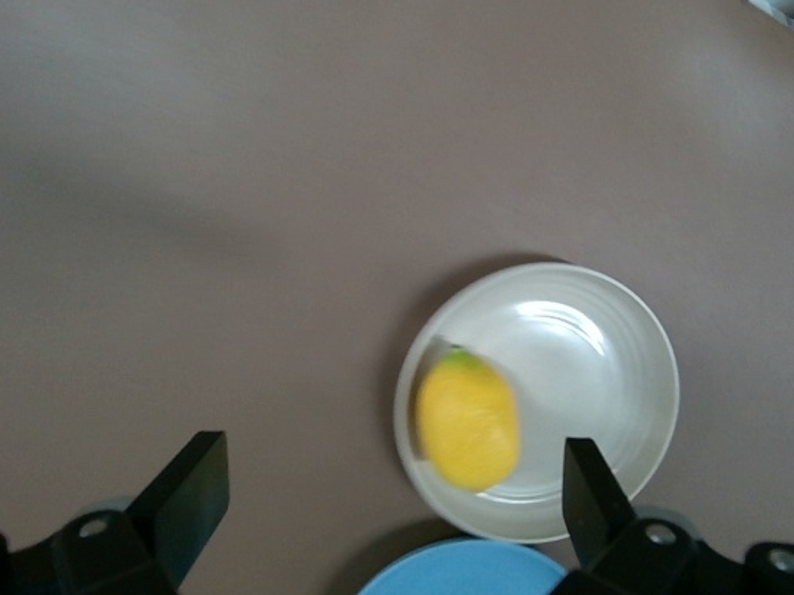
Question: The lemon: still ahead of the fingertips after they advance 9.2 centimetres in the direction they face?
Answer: yes

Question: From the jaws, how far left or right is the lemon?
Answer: 3.1 centimetres right

